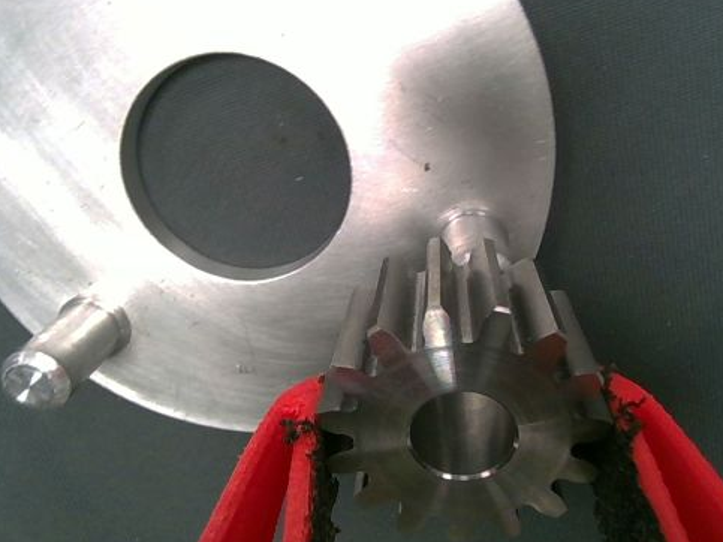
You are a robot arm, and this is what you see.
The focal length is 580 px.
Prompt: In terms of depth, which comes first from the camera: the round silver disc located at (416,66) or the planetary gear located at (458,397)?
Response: planetary gear

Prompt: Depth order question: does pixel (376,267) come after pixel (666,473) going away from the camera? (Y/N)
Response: Y

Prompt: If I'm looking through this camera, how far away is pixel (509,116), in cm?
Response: 11.7

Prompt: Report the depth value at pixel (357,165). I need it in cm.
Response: 12.5

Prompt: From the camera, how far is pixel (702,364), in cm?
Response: 14.1

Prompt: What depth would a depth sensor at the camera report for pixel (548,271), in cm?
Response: 13.6

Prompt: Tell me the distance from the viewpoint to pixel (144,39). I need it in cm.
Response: 11.9

